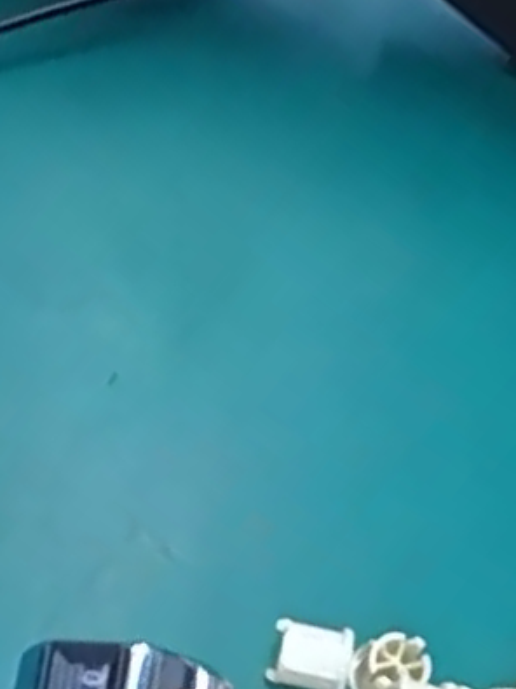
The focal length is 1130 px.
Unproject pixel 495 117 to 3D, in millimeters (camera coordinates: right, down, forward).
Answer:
(73, -70, 369)

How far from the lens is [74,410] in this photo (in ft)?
0.928

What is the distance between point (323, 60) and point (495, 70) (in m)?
0.054

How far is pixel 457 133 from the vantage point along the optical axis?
1.204 ft

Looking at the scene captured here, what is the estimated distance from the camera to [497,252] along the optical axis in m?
0.349

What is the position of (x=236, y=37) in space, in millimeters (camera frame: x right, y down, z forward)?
(-8, -98, 373)

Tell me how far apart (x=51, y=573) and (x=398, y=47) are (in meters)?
0.208

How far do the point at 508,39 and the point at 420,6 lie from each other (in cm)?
2.8

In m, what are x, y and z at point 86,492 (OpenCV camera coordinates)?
(-0.042, 0.036, 0.271)

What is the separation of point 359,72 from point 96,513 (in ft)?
0.593

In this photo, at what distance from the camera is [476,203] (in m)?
0.357

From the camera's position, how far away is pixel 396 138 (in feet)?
1.200

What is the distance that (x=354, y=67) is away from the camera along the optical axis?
1.234 ft

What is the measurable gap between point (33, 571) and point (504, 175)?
0.634 feet

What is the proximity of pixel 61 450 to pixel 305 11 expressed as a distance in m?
0.178

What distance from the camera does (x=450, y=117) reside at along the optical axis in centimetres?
36.9

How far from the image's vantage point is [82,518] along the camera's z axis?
267 millimetres

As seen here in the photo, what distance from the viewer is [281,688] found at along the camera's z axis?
0.257m
